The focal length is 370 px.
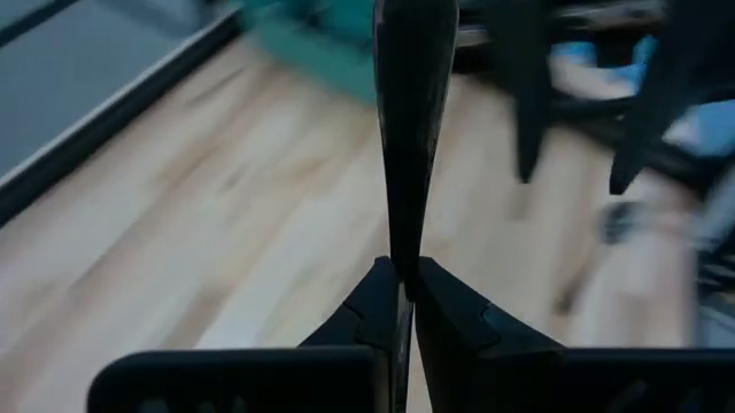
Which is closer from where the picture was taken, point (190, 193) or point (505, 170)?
point (190, 193)

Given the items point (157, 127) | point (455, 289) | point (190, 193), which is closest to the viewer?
point (455, 289)

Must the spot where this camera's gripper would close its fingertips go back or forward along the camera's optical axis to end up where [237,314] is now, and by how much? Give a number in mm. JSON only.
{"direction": "forward", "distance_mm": 258}

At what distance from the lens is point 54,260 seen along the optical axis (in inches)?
14.11

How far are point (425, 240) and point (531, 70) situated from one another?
0.305 meters

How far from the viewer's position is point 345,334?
0.063 m

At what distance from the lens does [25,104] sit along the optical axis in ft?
4.508

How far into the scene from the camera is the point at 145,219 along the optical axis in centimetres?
39.5

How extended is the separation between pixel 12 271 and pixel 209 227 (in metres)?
0.176

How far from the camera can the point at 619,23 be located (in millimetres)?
166

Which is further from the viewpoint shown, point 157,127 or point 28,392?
point 157,127

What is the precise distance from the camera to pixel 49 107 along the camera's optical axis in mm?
1389

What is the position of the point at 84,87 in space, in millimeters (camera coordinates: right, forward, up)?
(-1134, 1454, 485)

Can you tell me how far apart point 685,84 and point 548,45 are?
0.051 m

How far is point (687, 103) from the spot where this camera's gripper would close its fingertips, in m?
0.115

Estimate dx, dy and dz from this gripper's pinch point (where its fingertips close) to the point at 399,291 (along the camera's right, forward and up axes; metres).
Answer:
(-0.004, -0.027, 0.001)

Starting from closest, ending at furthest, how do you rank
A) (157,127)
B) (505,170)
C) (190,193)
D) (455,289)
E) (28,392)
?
(455,289) < (28,392) < (190,193) < (157,127) < (505,170)

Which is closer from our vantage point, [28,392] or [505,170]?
[28,392]

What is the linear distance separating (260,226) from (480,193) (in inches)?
11.25

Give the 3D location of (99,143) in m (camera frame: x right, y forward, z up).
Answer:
(-0.311, 0.421, 0.076)

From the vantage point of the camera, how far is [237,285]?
38.1cm

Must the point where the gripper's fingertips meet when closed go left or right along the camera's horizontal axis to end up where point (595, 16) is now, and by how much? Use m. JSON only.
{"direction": "right", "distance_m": 0.090}

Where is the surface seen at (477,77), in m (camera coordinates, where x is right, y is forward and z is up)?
(0.175, 0.611, 0.219)

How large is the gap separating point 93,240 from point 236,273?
146mm

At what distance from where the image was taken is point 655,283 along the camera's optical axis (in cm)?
48.3

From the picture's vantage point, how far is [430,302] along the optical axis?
7.9 cm

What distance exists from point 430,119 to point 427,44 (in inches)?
0.66
